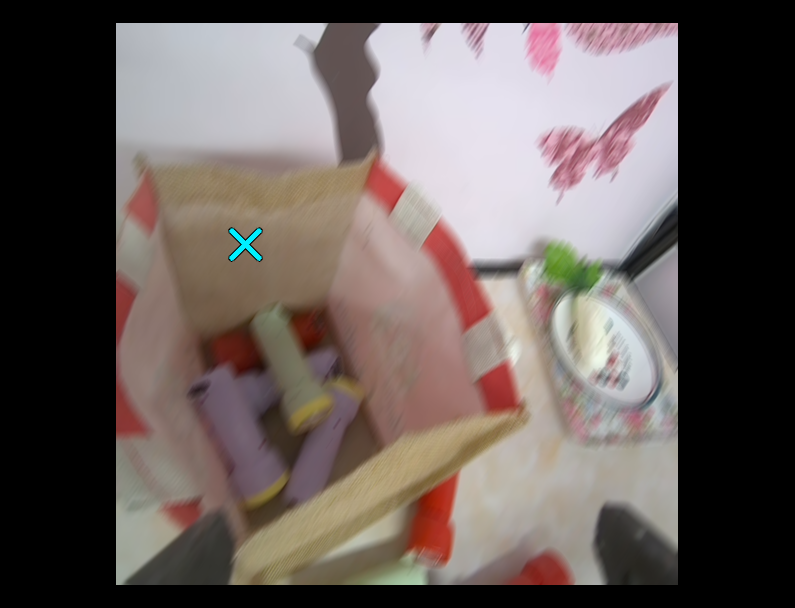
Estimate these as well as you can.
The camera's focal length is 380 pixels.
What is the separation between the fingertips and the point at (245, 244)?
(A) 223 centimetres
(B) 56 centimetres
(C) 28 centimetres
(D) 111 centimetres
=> (C) 28 centimetres
